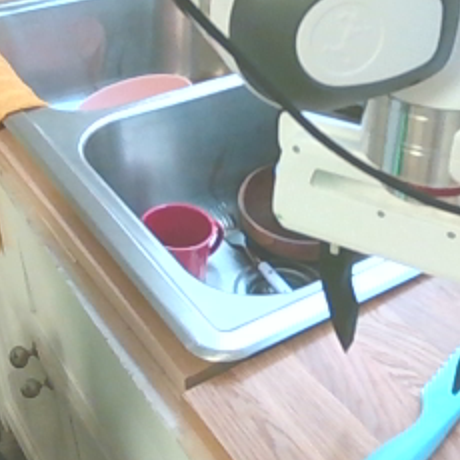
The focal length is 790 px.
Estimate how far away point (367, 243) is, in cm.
50.0
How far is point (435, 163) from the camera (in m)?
0.421
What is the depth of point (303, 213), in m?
0.517
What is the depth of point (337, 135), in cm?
48.3
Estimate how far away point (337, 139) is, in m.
0.479
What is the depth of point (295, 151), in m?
0.497
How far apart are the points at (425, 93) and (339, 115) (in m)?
0.086
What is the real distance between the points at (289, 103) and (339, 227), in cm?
15.5
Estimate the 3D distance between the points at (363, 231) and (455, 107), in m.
0.120
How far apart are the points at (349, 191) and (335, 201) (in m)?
0.012
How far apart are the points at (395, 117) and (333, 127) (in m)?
0.075
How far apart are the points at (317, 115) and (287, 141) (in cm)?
2.5
